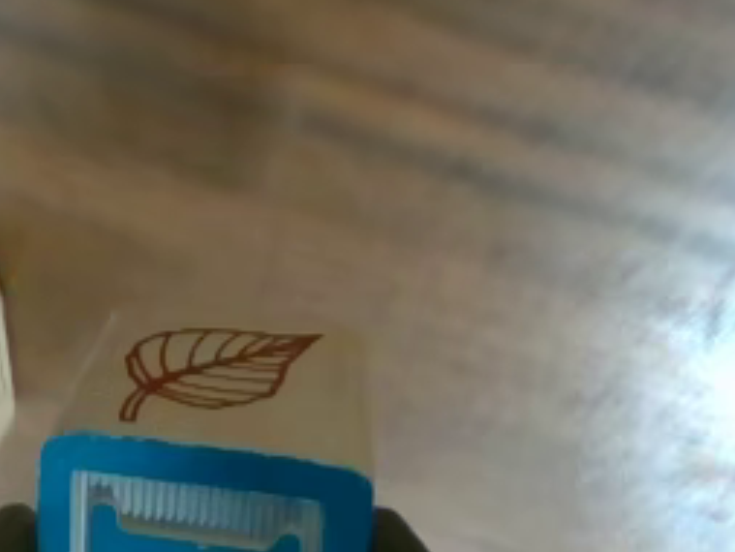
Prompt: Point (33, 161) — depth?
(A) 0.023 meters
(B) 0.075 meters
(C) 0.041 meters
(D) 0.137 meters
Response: (D)

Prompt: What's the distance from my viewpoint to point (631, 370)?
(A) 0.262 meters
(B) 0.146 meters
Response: (B)

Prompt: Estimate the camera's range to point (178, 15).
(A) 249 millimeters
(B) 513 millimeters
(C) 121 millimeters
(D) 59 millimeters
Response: (C)

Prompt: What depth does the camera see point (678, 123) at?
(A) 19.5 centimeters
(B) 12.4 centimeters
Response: (B)

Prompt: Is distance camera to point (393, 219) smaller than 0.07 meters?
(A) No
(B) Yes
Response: (A)

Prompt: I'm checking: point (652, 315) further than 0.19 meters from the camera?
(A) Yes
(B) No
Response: (B)

